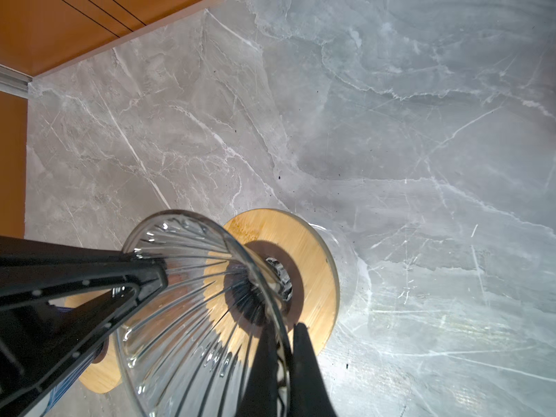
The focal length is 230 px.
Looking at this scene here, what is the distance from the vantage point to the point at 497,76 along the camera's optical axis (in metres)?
0.194

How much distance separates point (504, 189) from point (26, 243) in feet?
1.076

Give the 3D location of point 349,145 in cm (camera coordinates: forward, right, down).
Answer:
(25.0, 7.9, -6.5)

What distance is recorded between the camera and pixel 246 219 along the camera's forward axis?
0.163 m

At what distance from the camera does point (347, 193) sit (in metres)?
0.252

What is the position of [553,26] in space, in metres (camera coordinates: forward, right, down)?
(0.178, 0.231, -0.142)

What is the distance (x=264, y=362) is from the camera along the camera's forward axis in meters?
0.073

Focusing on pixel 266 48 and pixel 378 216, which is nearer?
pixel 378 216

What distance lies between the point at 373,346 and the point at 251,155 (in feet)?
0.810

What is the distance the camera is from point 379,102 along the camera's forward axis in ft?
0.778

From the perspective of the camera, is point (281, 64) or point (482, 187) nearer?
point (482, 187)

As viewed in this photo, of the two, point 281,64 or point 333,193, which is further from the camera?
point 281,64

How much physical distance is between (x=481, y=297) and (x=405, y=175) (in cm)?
12.1

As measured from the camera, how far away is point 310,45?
27.0cm

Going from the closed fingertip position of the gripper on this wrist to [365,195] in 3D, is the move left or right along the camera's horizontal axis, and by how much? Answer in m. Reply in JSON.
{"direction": "right", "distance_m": 0.089}

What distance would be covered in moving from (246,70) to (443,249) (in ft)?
0.990

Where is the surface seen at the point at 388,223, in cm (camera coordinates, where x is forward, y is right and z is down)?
(23.4, 11.4, 1.4)

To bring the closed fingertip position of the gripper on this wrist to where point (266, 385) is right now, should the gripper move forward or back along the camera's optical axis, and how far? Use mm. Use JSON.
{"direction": "back", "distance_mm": 30}

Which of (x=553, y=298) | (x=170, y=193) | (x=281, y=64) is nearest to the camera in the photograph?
(x=553, y=298)

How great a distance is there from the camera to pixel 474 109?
0.202 metres

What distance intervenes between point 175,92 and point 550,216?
45.5 centimetres

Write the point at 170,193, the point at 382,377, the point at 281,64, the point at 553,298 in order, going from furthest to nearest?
1. the point at 170,193
2. the point at 281,64
3. the point at 382,377
4. the point at 553,298

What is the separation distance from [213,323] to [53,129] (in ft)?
1.958

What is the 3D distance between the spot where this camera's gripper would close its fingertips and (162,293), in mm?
82

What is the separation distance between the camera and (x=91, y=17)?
1.350 feet

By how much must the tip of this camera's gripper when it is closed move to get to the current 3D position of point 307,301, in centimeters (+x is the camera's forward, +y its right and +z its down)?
(4.8, 1.4, 0.5)

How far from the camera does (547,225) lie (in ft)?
0.595
